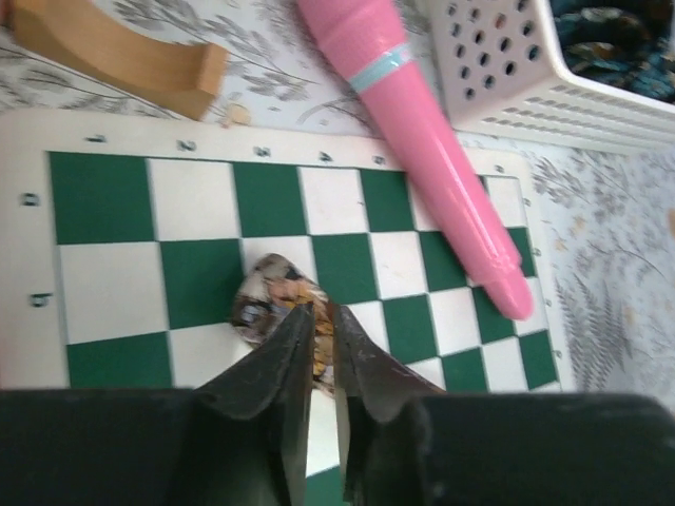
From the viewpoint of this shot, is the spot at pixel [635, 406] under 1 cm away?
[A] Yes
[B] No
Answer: B
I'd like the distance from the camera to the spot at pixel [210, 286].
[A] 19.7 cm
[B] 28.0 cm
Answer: A
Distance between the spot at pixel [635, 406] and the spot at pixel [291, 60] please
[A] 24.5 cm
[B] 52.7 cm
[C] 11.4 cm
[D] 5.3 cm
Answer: A
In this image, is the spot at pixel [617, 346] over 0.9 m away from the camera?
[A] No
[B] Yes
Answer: A
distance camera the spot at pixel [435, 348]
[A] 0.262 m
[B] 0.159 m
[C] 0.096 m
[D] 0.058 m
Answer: A
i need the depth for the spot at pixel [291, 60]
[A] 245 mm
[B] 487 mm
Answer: A
